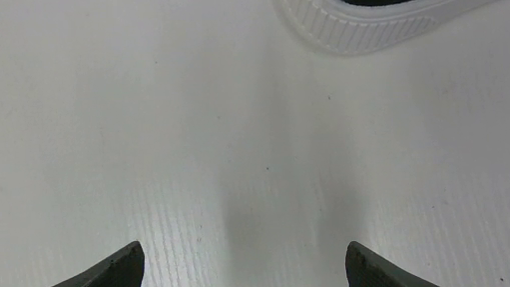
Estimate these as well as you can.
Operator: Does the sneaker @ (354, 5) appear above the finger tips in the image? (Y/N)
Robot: Y
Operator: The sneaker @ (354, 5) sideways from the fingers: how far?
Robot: right 4.5 cm
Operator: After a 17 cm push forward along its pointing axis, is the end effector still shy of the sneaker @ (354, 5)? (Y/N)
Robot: N
